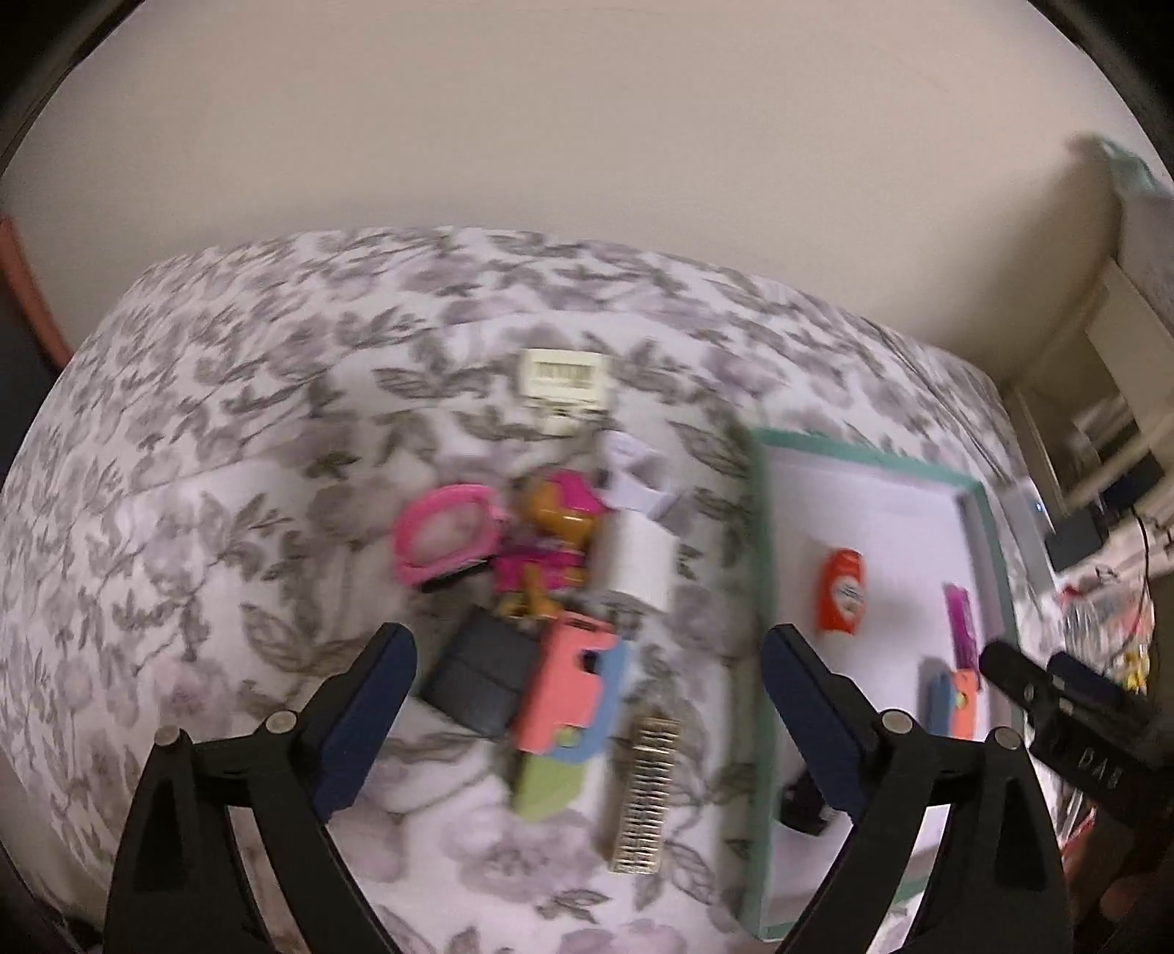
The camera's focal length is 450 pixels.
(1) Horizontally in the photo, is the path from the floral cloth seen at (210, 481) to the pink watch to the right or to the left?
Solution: right
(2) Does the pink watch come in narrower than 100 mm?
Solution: yes
